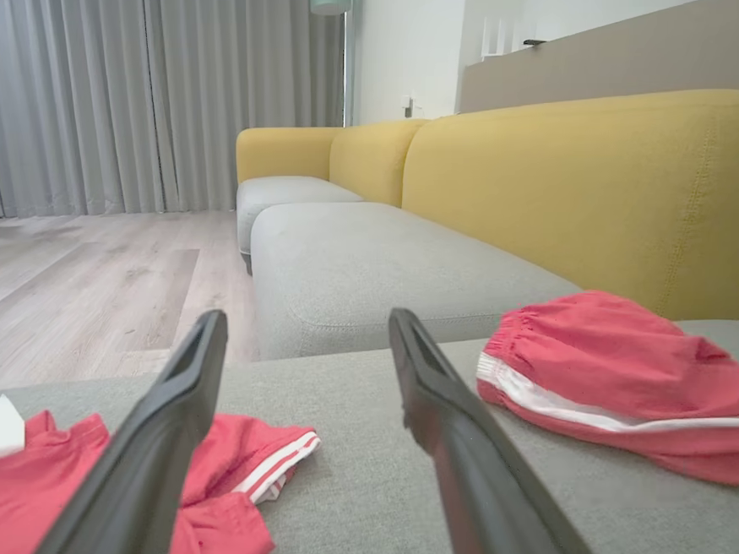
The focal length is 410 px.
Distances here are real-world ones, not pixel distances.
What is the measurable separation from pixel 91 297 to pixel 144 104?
223.7 centimetres

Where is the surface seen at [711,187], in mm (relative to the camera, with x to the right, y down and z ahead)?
(501, -132, 675)

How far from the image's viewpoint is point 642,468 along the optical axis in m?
0.286

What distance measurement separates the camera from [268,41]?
3.213 metres

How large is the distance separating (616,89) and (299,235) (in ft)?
2.955

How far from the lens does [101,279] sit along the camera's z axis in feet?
5.394

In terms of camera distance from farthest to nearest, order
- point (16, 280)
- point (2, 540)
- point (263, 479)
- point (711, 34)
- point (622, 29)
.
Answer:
1. point (16, 280)
2. point (622, 29)
3. point (711, 34)
4. point (263, 479)
5. point (2, 540)

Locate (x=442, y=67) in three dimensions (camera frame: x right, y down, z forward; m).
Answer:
(0.322, -0.948, 1.959)

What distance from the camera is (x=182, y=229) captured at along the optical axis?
2.659 m

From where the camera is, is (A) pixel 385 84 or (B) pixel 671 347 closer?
(B) pixel 671 347

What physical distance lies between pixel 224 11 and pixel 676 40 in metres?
3.098

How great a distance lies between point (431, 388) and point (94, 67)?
3807 millimetres

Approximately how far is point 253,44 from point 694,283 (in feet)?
11.116

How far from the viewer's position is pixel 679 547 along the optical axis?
0.230 metres

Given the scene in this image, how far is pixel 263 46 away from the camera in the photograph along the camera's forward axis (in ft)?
10.543

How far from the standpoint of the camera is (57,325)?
3.990 ft

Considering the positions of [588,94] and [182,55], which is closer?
[588,94]

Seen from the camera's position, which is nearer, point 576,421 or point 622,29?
point 576,421

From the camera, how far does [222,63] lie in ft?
10.312

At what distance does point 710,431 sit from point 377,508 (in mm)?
208

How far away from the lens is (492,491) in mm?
64

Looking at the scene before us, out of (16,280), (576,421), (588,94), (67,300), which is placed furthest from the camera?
(16,280)

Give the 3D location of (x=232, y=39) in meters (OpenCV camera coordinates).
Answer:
(-1.058, -1.857, 3.119)
